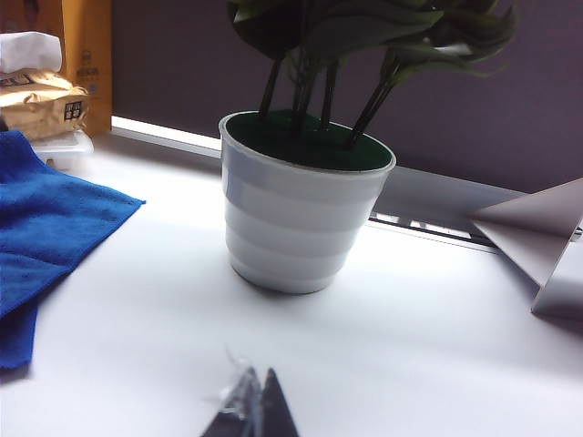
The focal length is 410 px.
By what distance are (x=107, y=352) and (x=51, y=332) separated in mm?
46

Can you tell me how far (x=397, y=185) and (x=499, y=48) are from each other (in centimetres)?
37.0

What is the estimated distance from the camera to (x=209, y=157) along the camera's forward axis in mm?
668

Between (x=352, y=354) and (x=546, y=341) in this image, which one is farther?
(x=546, y=341)

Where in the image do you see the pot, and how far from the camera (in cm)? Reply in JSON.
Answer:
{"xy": [296, 218], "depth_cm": 33.5}

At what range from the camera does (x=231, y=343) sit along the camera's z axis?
322mm

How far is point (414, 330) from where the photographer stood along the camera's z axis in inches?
14.89

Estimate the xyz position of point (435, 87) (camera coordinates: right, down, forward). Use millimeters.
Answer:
(199, -192, 606)

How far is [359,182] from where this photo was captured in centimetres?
32.5

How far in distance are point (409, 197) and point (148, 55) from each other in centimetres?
45.9

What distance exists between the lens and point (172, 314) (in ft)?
1.110

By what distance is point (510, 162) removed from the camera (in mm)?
644

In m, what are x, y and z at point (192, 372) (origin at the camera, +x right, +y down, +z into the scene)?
(-0.075, 0.108, 0.292)

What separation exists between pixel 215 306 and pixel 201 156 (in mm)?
367

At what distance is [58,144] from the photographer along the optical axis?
51.3 cm

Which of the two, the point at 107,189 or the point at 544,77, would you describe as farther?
the point at 544,77

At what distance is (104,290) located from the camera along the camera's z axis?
0.350m

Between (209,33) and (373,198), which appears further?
(209,33)
